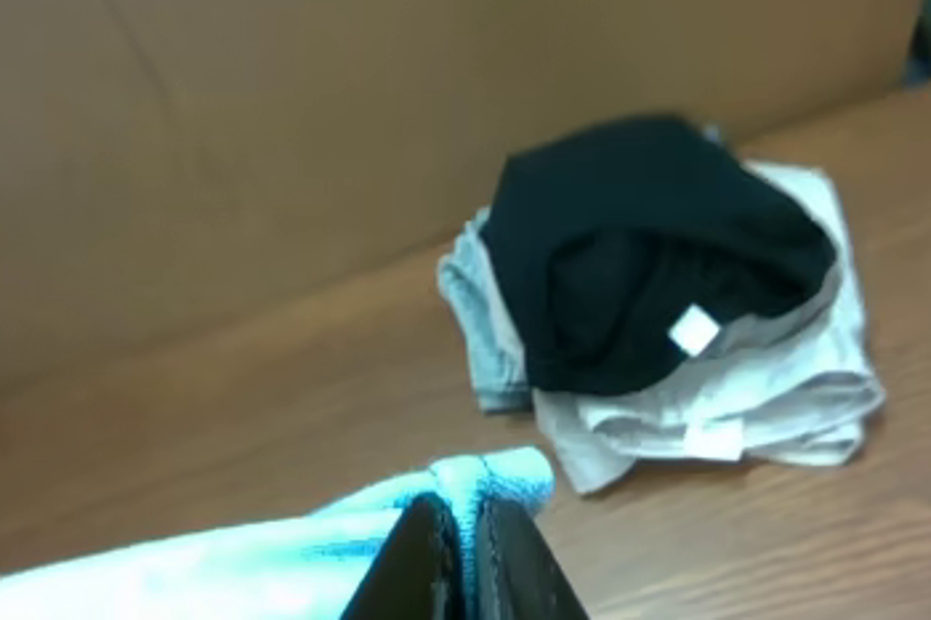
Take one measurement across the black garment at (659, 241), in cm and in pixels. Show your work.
Real size ~ 21.4 cm
Edges: (505, 300), (786, 194)
Apparent size = sqrt((786 - 505)**2 + (300 - 194)**2) = 300 px
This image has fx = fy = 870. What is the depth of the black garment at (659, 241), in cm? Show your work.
Depth = focal length * real size / apparent size = 870 * 21.4 / 300 = 62.1 cm
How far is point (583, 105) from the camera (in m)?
0.773
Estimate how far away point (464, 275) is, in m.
0.751
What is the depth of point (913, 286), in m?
0.697
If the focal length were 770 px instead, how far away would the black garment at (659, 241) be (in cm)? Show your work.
Depth = focal length * real size / apparent size = 770 * 21.4 / 300 = 54.9 cm
